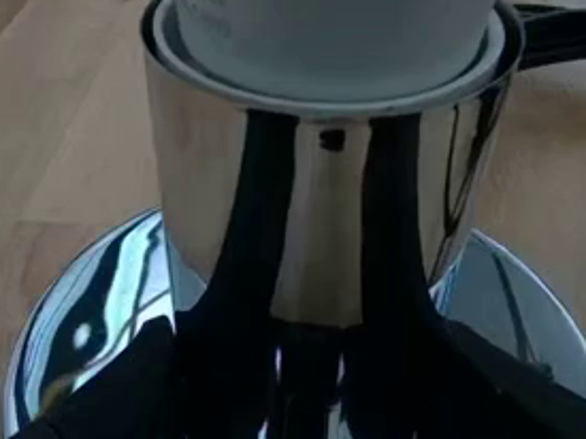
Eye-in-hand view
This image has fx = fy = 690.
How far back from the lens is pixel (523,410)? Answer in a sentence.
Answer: Measured from the camera, pixel (523,410) is 8.0 cm away.
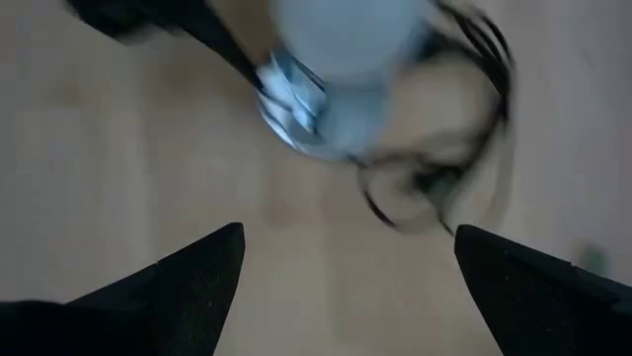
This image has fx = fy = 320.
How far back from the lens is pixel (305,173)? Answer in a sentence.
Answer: Measured from the camera, pixel (305,173) is 25.1 cm away.
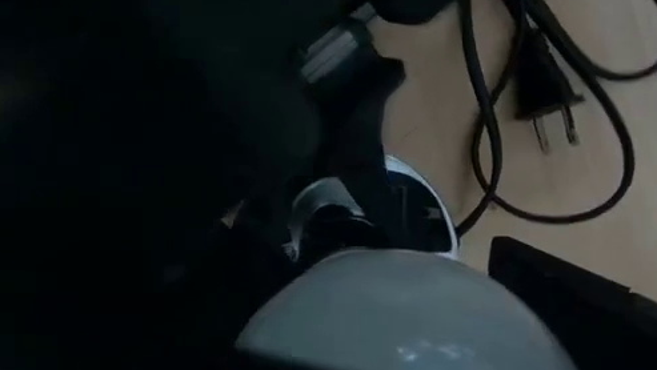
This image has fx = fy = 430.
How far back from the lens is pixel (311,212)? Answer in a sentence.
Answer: Measured from the camera, pixel (311,212) is 19.5 cm away.
